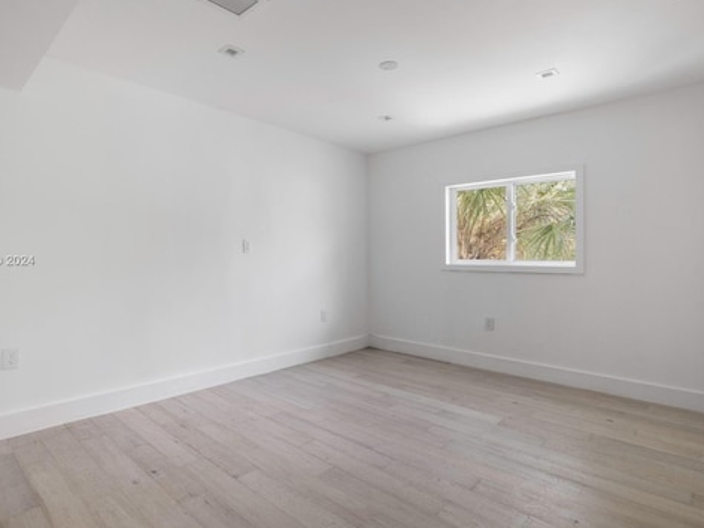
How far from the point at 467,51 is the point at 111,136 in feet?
8.47

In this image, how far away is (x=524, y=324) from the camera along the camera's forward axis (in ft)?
13.3

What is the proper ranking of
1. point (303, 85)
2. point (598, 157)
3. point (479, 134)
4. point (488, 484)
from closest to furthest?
point (488, 484), point (303, 85), point (598, 157), point (479, 134)

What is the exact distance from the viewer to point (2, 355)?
7.93ft

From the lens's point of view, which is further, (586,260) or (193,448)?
(586,260)

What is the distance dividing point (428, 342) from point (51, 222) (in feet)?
12.4

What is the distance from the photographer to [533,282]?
4.01m

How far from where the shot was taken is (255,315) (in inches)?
156

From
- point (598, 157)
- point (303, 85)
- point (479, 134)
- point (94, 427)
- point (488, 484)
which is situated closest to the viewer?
point (488, 484)

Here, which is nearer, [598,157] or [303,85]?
[303,85]

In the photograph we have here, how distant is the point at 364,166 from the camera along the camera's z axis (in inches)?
207

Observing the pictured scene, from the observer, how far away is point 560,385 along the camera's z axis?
379cm

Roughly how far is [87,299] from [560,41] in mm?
3553

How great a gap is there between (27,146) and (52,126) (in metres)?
0.22

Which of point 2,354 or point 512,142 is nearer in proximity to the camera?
point 2,354

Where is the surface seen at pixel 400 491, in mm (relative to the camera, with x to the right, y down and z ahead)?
(229, 1122, 2032)

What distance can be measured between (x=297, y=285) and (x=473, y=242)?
78.3 inches

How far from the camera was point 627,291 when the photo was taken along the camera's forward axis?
354 centimetres

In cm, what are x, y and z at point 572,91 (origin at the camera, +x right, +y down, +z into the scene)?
(171, -136, 334)

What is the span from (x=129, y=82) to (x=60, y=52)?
0.51 m

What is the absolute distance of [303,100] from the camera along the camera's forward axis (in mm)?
3406

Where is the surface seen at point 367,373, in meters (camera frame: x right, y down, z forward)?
(0.14, 1.09, 4.06)

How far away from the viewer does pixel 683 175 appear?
330 cm
